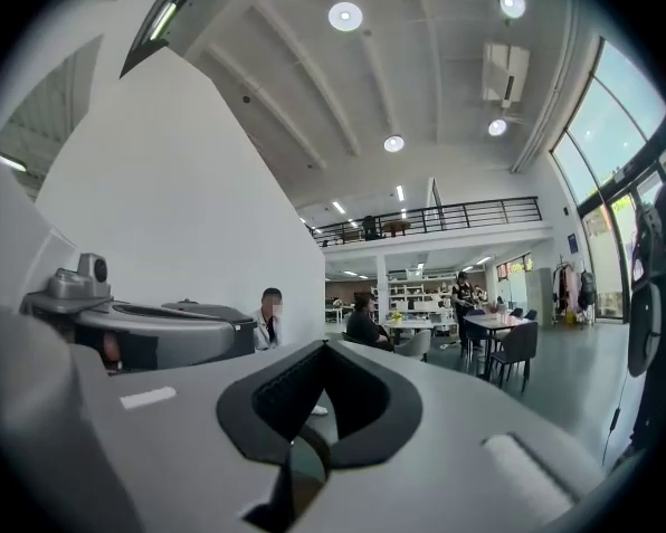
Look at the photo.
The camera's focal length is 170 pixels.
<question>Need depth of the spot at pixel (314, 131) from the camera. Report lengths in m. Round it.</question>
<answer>4.30 metres or so.</answer>
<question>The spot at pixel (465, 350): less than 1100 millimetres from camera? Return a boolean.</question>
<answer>false</answer>
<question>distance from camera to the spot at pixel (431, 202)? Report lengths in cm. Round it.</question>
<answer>Its depth is about 601 centimetres.</answer>
